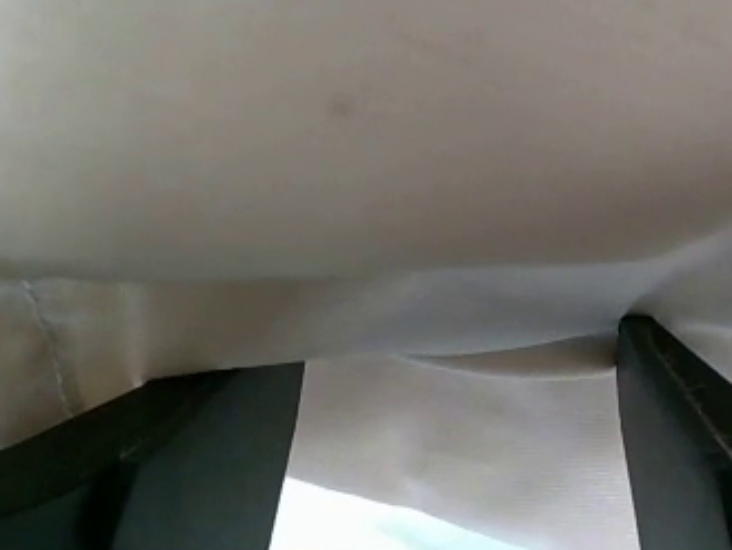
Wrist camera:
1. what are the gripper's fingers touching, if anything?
some pale beige fabric
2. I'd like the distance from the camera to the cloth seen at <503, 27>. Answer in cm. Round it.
About 10 centimeters
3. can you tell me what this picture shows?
a close-up of pale beige, fabric-like material filling most of the view, with two dark gripper fingers reaching in from the bottom and a bright white patch between them.
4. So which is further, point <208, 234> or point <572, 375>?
Point <572, 375>
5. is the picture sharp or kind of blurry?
it's rather soft and blurry, with little fine detail.
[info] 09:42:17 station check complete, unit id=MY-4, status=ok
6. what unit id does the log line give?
the unit id in the log is MY-4.
